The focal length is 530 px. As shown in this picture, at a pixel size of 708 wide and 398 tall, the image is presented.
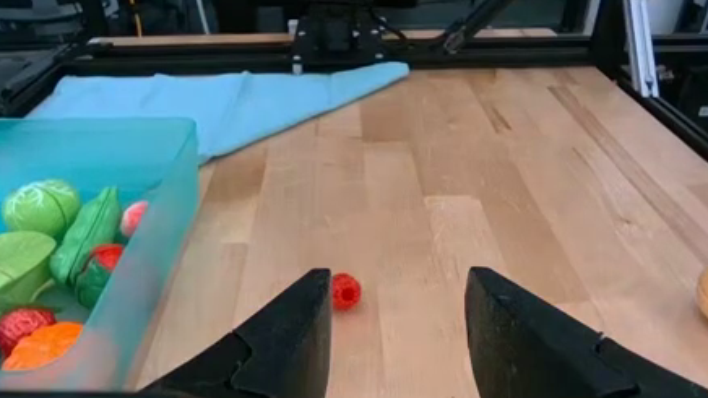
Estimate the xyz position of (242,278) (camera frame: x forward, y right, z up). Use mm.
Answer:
(365, -77, -55)

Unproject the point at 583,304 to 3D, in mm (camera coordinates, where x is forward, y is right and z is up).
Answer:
(343, 151, -69)

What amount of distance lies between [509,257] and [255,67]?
456 millimetres

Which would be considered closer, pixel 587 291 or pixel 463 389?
pixel 463 389

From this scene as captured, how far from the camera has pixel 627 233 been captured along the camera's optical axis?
0.41m

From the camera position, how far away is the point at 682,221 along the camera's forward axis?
0.42 m

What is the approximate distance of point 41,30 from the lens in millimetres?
2703

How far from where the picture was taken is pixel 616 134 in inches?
21.65

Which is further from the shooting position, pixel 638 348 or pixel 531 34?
pixel 531 34

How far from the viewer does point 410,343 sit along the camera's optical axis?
1.041 feet

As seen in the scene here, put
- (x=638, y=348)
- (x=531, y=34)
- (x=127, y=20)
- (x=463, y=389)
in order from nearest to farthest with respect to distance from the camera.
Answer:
(x=463, y=389) → (x=638, y=348) → (x=531, y=34) → (x=127, y=20)

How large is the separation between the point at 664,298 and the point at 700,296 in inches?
0.97

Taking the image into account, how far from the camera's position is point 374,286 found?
35.9 cm

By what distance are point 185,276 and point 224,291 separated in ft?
0.11

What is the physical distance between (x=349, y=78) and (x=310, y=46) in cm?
8.3

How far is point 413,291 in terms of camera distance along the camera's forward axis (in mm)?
354

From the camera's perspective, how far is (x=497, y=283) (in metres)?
0.10

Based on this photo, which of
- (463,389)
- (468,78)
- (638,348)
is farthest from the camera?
(468,78)

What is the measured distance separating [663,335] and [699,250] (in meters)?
0.11

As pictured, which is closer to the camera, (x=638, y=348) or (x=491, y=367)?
(x=491, y=367)

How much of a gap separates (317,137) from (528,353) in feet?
1.58

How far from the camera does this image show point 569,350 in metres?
0.07

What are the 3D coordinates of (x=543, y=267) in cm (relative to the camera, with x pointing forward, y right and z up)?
(37.5, 13.5, -4.9)
